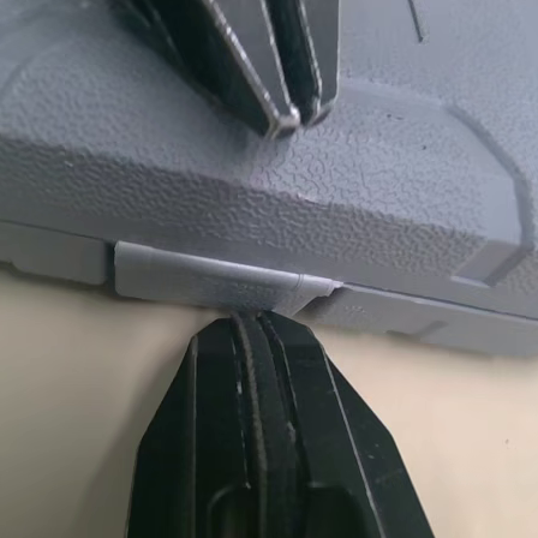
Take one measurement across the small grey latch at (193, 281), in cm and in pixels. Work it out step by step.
Actual span ≈ 3.6 cm
Edge pixels: (114, 267), (308, 302)
Span in pixels = √((308 − 114)² + (302 − 267)²) = 197 px
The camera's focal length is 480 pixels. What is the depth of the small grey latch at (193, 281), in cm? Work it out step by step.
Depth = focal length × actual span / span in pixels = 480 × 3.6 / 197 = 8.8 cm
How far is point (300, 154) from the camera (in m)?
0.071
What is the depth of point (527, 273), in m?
0.079
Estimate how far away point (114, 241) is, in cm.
7.9
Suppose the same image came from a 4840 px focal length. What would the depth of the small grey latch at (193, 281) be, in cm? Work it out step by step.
Depth = focal length × actual span / span in pixels = 4840 × 3.6 / 197 = 88.4 cm
